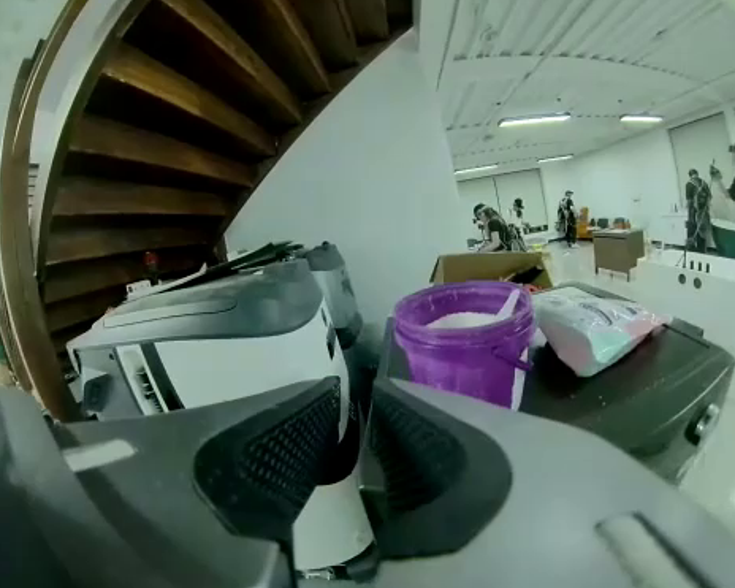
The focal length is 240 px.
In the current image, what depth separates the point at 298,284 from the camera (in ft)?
1.721

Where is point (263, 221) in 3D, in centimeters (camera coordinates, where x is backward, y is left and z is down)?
(-158.0, 74.9, -51.4)

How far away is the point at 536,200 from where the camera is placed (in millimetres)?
3956

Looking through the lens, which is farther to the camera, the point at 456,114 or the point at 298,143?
the point at 456,114

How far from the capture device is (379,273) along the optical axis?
164.7cm

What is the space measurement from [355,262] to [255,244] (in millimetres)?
756

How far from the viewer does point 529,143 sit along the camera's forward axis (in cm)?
322.6

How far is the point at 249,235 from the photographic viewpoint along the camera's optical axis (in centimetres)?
161.9

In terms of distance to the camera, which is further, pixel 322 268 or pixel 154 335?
pixel 322 268

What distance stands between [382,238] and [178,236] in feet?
4.562

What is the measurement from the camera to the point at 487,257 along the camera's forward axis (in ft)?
3.524

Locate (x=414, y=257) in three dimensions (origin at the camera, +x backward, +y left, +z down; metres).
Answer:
(-1.605, -0.321, -0.246)

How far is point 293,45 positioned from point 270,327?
128.2 centimetres

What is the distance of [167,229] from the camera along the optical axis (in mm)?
1212

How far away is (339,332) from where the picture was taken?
3.855 ft

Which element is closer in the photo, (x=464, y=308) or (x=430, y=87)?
(x=464, y=308)

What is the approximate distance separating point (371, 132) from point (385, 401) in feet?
5.511

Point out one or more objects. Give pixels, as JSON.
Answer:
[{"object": "white scoop handle", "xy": [510, 308]}]
